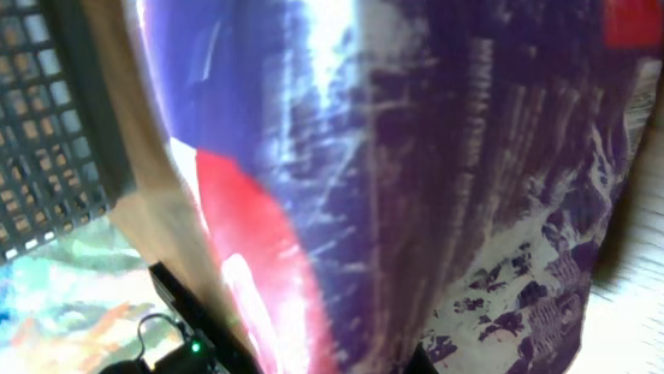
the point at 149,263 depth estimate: 714 mm
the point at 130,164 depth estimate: 561 mm
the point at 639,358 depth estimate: 140 mm
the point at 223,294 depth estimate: 468 mm
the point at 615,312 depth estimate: 140 mm
